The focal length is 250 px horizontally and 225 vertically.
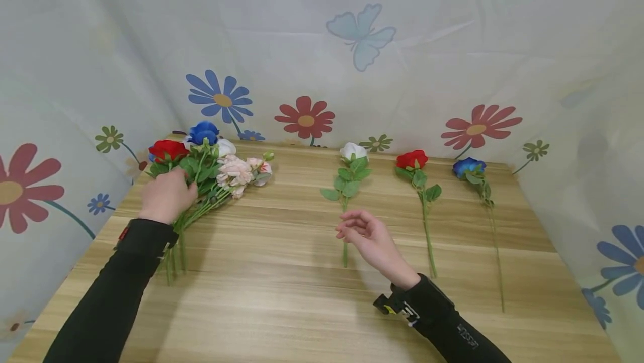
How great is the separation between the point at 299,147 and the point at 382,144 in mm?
240

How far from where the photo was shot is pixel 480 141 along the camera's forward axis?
64.5 cm

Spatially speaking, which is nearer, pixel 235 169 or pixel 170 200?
pixel 170 200

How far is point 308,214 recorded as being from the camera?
58.0 cm

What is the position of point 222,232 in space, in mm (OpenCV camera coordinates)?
(-206, 125, 535)

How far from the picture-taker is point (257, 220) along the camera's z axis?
56.1 centimetres

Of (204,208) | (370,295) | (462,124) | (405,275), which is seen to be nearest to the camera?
(405,275)

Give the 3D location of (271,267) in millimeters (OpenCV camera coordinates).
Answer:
(-93, 194, 495)

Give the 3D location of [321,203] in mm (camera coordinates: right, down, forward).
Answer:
(9, 63, 600)

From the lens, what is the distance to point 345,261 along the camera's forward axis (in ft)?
1.677

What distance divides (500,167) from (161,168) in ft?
2.939

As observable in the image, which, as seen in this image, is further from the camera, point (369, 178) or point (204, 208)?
point (369, 178)

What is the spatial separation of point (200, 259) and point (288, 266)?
177 millimetres

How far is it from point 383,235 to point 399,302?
10.7cm

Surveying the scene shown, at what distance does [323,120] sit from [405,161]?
0.253 m

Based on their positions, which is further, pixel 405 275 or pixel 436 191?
pixel 436 191

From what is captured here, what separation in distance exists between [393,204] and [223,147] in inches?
18.00

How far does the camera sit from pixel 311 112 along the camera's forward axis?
0.607m

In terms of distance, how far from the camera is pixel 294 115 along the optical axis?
613 mm

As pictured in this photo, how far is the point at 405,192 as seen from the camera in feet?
2.084

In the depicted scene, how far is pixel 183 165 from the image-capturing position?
1.871 ft

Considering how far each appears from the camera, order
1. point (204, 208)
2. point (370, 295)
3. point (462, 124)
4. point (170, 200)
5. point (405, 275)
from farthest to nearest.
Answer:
point (462, 124) > point (204, 208) > point (370, 295) > point (170, 200) > point (405, 275)

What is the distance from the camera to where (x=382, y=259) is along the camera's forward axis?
364mm
